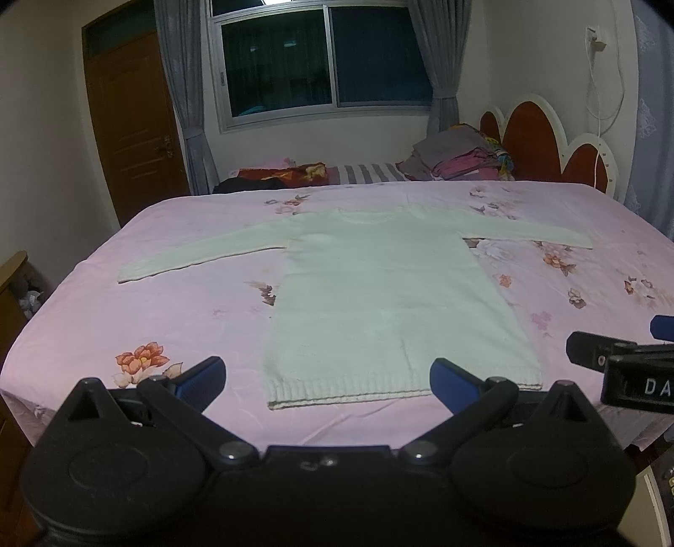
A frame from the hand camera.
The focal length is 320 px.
The depth of pixel x=101, y=374 is 39cm.
As the crow flies, the brown door at x=135, y=126 to the pink floral bed sheet at x=169, y=320 is 241cm.
The range from the camera to the brown door at x=135, y=126 is 195cm.
From the viewpoint of this photo, the pink floral bed sheet at x=169, y=320 is 48cm away.
Measured from the camera, the pale white knitted sweater at x=379, y=295 is 50cm away.
The range from the camera to pixel x=217, y=43 is 171cm.
For pixel x=309, y=94 versus pixel x=370, y=282, closer to the camera is pixel x=370, y=282.
Between pixel x=489, y=230 and pixel x=217, y=43, the distance is 235cm.
